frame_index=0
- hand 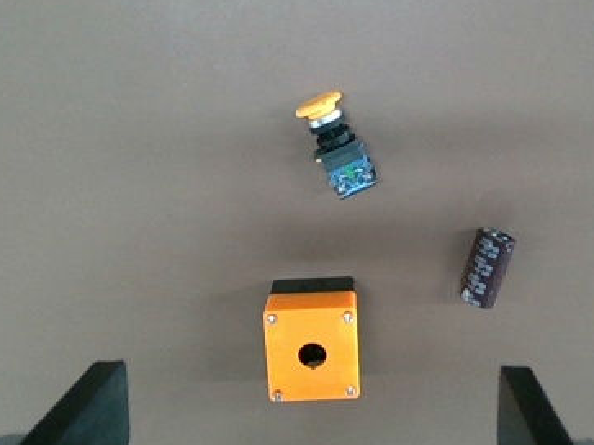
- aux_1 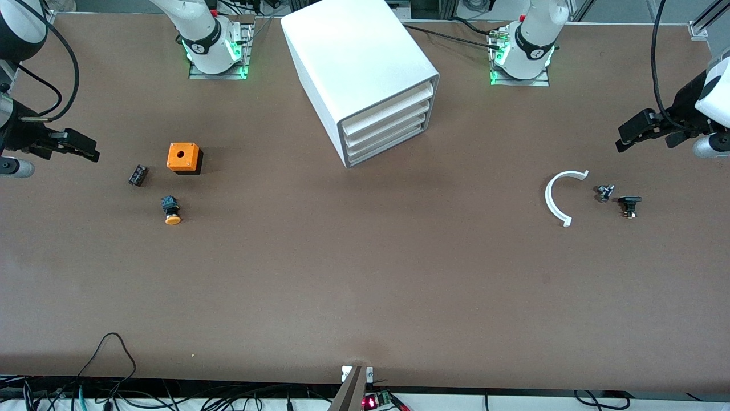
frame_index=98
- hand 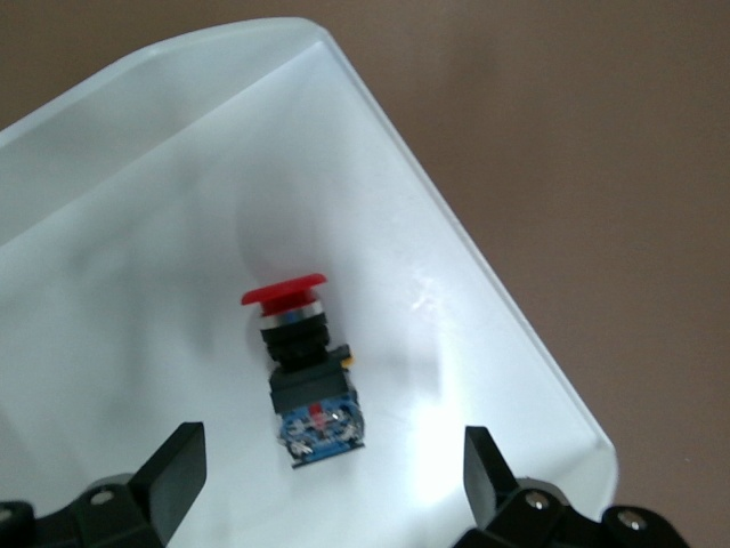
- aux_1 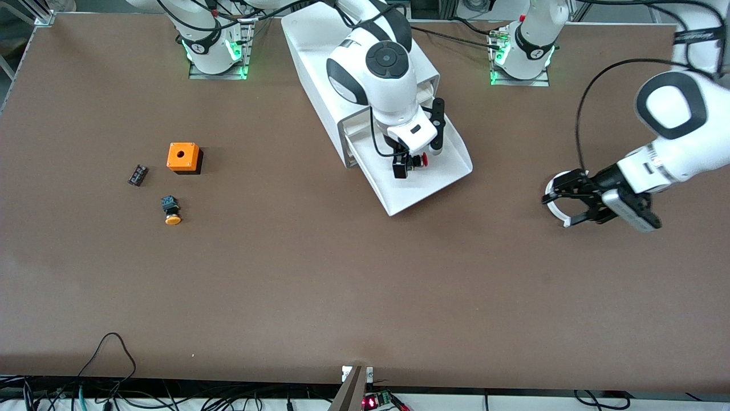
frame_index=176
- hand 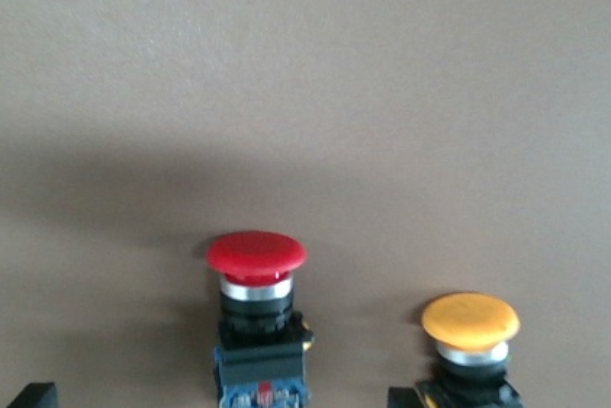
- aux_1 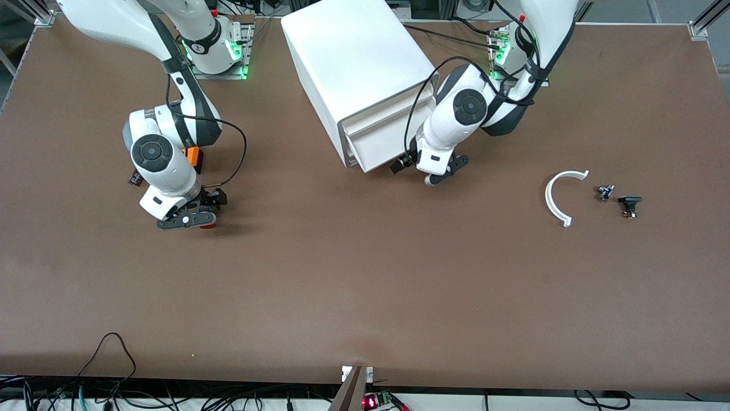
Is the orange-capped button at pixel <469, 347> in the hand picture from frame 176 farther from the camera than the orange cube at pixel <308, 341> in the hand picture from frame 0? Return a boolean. False
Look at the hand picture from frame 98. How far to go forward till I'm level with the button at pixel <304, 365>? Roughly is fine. 4 cm
